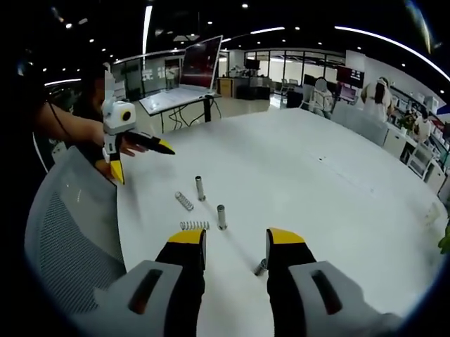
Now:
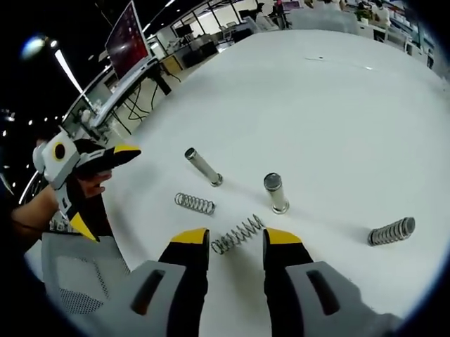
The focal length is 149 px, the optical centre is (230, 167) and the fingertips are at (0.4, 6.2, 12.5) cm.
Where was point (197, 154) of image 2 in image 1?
[201, 181]
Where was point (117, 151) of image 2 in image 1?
[161, 143]
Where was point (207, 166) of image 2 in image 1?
[201, 188]
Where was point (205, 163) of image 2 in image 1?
[201, 187]
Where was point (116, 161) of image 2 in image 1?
[154, 147]
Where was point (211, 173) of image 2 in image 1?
[201, 193]
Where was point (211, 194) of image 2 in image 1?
[195, 202]
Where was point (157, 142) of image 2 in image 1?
[182, 153]
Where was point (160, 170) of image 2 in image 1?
[175, 173]
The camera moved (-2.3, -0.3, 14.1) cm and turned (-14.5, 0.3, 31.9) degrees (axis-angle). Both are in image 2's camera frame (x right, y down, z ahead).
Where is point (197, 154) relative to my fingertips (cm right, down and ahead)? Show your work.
Match in image 1: (201, 181)
Lens distortion: small
Without the rotation = (201, 181) rotated by (14.5, -0.3, -31.9) degrees = (202, 158)
Disparity in x = 202 − 197 = 5 px, too small to triangulate
Depth ≈ 13.8 cm
Right of the camera = (x − centre x) × depth / focal length = (197 − 230) × 13.8 / 149 = -3.1 cm
Down from the camera = (y − centre y) × depth / focal length = (154 − 167) × 13.8 / 149 = -1.2 cm
Offset = (right, down, depth) − fingertips = (-3.1, -1.2, 13.8) − (0.4, 6.2, 12.5) = (-3.5, -7.4, 1.3) cm
Between the fingers? no
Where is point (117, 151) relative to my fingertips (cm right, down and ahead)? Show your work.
Match in image 1: (161, 143)
Lens distortion: too large to triangulate
Depth ≈ 18.5 cm
Right of the camera ≈ -18.0 cm
Down from the camera ≈ -2.5 cm
Offset = (right, down, depth) − fingertips = (-18.0, -2.5, 18.5) − (0.4, 6.2, 12.5) = (-18.4, -8.7, 6.0) cm
Between the fingers? no
